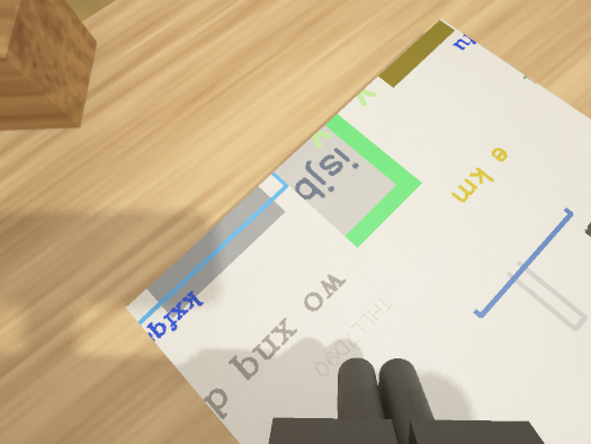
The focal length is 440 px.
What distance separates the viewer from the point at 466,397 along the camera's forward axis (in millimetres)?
107

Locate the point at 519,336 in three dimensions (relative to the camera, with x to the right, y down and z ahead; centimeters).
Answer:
(5.9, 3.0, 11.1)

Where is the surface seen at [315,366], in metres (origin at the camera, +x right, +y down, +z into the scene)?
(0.005, 0.038, 0.114)

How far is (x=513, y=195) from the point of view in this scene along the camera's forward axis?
0.12 meters

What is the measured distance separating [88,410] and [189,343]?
3.7 cm

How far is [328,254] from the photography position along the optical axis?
12.4 centimetres

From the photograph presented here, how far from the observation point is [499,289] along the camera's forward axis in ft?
0.38

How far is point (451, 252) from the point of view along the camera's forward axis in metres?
0.12

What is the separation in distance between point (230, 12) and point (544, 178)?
12.8cm

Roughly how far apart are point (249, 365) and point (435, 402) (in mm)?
49

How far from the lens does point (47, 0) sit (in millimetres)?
145

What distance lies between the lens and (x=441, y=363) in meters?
0.11

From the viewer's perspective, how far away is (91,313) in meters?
0.14

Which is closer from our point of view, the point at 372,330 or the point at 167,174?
the point at 372,330

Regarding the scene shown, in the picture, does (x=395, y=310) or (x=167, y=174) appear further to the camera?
(x=167, y=174)

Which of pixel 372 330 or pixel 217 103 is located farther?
pixel 217 103

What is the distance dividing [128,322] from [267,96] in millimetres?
88
